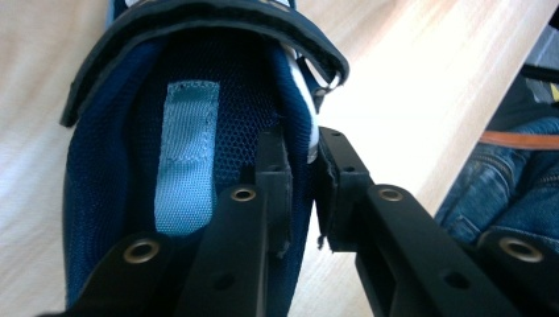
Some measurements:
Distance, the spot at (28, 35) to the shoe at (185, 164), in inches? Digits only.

4.4

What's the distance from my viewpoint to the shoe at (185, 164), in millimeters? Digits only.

101

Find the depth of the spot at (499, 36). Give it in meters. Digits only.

0.234

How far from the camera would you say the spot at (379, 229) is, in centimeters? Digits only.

6.7

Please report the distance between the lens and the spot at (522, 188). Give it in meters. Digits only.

0.263

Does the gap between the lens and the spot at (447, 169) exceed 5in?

yep

